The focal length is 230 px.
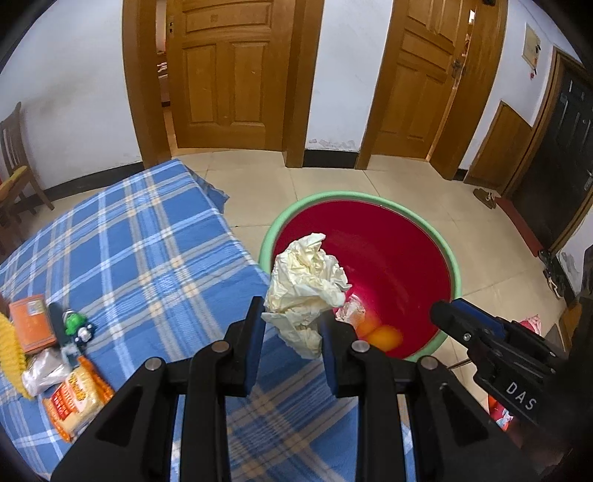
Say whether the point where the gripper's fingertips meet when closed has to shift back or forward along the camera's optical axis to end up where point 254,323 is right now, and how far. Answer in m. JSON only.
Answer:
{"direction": "back", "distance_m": 0.043}

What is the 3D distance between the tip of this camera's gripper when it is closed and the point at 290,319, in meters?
0.04

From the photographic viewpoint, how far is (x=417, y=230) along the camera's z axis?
0.29 m

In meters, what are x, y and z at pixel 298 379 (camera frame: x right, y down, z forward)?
(0.004, 0.099, 0.148)

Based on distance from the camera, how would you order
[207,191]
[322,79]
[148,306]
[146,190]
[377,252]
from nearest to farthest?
[148,306] → [146,190] → [377,252] → [207,191] → [322,79]

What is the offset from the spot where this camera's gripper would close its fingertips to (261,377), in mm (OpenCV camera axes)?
(-23, 61, 15)

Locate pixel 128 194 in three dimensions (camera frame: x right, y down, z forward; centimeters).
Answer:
(-24.1, -7.4, 26.2)

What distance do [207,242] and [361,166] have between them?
1374mm

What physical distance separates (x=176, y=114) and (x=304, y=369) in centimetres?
164.6

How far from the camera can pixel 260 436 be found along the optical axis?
11.6cm

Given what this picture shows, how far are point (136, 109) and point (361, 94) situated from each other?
1.21 meters

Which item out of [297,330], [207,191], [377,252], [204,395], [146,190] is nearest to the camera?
[204,395]

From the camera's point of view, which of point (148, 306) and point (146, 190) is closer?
point (148, 306)

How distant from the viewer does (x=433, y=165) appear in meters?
1.65

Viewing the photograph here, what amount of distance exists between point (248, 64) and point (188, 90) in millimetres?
428

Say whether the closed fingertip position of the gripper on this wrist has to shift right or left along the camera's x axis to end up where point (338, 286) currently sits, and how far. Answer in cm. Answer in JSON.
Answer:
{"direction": "right", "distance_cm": 2.2}

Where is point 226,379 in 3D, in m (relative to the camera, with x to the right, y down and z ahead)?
(-0.021, 0.043, 0.062)

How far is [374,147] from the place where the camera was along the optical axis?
1.54m

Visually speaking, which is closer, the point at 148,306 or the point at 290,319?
the point at 290,319

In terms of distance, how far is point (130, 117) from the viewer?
33.61 inches

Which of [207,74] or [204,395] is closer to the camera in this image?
[204,395]

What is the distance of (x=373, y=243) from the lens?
365mm

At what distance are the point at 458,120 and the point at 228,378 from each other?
6.600ft

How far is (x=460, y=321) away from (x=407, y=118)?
177.7 cm

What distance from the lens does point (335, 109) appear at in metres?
1.07

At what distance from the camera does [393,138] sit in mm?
1503

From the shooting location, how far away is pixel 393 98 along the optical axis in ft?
4.04
